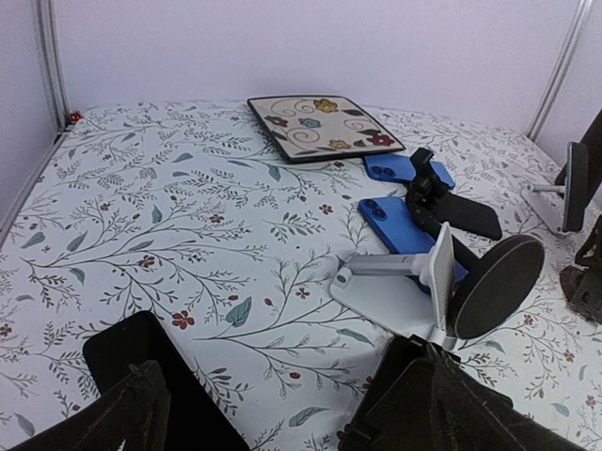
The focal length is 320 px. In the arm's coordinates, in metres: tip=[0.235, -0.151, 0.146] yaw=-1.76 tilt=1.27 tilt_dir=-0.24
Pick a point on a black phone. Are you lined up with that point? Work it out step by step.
Black phone: at (136, 340)
Where the gripper would land if it went straight down: (267, 441)
Gap right in the image ≈ -0.109 m
Gap up in the image ≈ 0.063 m
Image right, in the arm's axes = (cos(yaw), sin(yaw)) = (cos(-1.76), sin(-1.76)) = (-0.188, -0.982)
Image up, in the arm's axes = (-sin(yaw), cos(yaw)) = (0.982, -0.188)
Move = gap right × image right + gap up × image up = -0.109 × (-0.188, -0.982) + 0.063 × (0.982, -0.188) = (0.082, 0.095) m
New position = tip + move = (0.235, -0.151) + (0.082, 0.095) = (0.317, -0.056) m
Length of the move = √(0.082² + 0.095²) = 0.125 m
Lined up (within 0.02 m)? 0.125 ≥ 0.02, so no
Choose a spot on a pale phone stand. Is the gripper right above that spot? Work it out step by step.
Pale phone stand: at (371, 286)
Where the gripper would land if it went straight down: (267, 441)
Gap right in the image ≈ 0.091 m
Gap up in the image ≈ 0.144 m
Image right, in the arm's axes = (cos(yaw), sin(yaw)) = (cos(-1.76), sin(-1.76)) = (-0.188, -0.982)
Image up, in the arm's axes = (-sin(yaw), cos(yaw)) = (0.982, -0.188)
Move = gap right × image right + gap up × image up = 0.091 × (-0.188, -0.982) + 0.144 × (0.982, -0.188) = (0.124, -0.116) m
New position = tip + move = (0.235, -0.151) + (0.124, -0.116) = (0.359, -0.267) m
Length of the move = √(0.124² + (-0.116)²) = 0.170 m
Lined up (within 0.02 m)? 0.170 ≥ 0.02, so no
